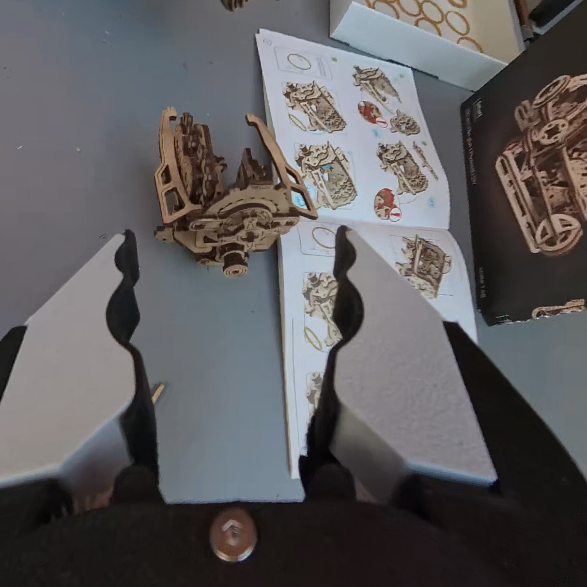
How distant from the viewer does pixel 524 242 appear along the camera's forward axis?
0.275m

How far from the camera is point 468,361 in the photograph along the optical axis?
0.087 m

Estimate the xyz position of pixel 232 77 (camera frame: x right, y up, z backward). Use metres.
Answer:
(-0.044, 0.154, -0.259)

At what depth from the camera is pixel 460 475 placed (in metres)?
0.067

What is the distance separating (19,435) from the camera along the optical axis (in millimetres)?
63

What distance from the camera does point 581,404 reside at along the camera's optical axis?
0.320m

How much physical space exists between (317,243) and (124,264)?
152 millimetres

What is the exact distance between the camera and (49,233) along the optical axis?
0.609ft

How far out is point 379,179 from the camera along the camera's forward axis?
0.276m

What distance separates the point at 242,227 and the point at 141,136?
0.107 m

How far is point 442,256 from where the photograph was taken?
0.945 ft

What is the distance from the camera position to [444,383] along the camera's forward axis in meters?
0.081

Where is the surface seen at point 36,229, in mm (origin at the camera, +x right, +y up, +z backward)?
(-133, 34, -183)

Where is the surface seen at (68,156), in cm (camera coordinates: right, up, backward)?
(-12.7, 7.8, -19.8)
